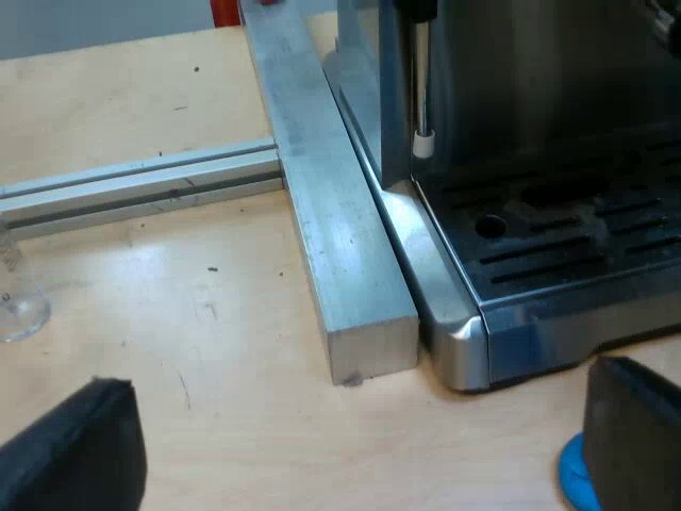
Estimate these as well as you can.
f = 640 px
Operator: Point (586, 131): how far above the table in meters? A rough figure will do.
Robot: It's 0.06 m up.
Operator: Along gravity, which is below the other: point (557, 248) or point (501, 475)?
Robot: It's point (501, 475).
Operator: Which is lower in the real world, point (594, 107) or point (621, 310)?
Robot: Point (621, 310) is lower.
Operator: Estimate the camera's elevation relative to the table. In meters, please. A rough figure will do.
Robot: The camera is at 0.32 m.
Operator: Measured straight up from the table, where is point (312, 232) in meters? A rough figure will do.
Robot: It's 0.05 m up.
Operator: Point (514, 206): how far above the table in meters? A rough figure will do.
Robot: Its height is 0.06 m.
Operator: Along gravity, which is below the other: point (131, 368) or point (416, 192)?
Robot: It's point (131, 368).
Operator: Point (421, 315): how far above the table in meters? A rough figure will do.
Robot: It's 0.04 m up.
